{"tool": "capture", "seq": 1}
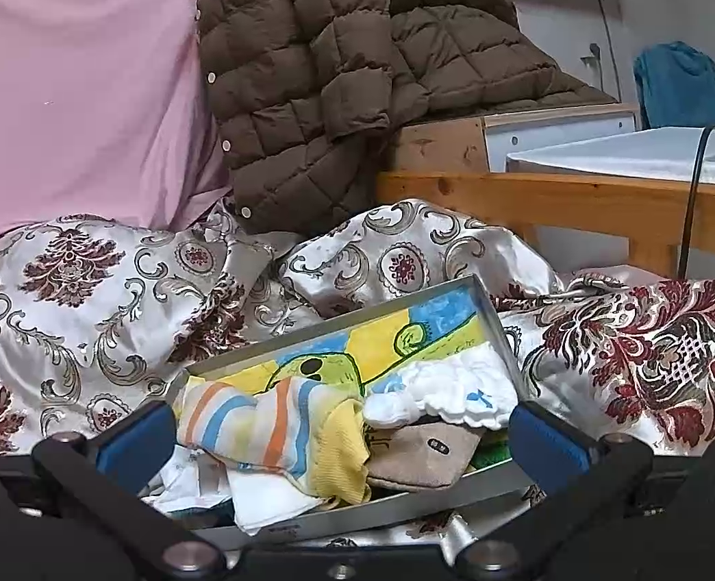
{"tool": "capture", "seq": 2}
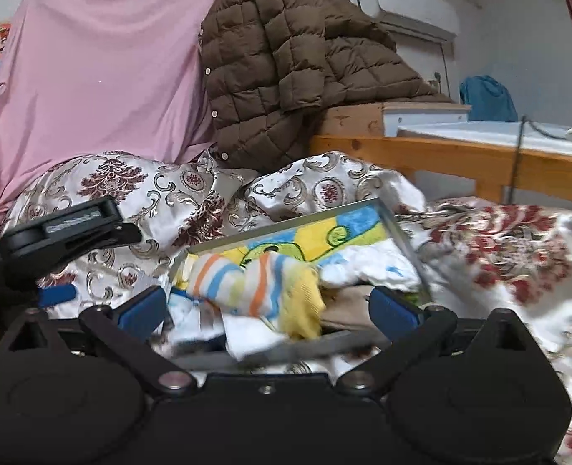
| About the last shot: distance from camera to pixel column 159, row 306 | 11.7 centimeters |
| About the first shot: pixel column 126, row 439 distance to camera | 10.2 centimeters |
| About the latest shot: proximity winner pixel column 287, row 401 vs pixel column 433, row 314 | pixel column 287, row 401 |
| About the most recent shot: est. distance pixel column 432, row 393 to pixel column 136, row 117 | 126.2 centimeters |
